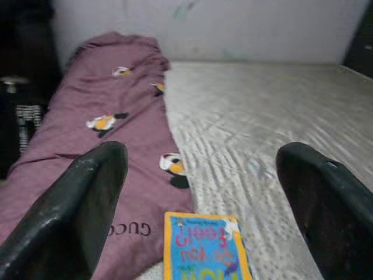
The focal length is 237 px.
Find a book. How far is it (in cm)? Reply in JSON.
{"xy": [203, 248], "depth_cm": 45.2}
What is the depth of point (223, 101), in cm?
101.9
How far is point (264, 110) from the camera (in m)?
0.981
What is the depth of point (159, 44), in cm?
137.1
